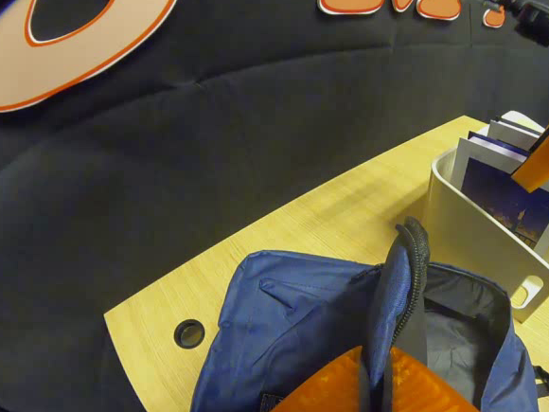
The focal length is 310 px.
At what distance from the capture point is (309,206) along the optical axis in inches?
23.87

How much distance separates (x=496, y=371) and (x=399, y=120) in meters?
0.618

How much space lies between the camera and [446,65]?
22.70 inches

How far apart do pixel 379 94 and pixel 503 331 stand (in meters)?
0.514

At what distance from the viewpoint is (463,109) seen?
0.791m

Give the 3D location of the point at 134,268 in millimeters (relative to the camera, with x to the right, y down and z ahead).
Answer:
(-246, 111, 473)

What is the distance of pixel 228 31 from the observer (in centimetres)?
30.1

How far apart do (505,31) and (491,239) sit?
82.2 centimetres

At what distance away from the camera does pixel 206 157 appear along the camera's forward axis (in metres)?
0.426

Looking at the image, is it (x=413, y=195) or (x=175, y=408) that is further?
(x=413, y=195)

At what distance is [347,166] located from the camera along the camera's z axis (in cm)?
65.7

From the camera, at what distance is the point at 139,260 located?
47.1cm

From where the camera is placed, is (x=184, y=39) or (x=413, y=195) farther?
(x=413, y=195)

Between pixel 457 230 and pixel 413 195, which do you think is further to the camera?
pixel 413 195

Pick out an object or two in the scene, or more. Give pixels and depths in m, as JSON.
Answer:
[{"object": "bookshelf", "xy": [470, 238], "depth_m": 0.339}]

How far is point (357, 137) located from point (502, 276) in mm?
419

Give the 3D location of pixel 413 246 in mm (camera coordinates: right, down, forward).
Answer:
(71, 24, 142)

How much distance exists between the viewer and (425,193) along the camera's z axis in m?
0.581
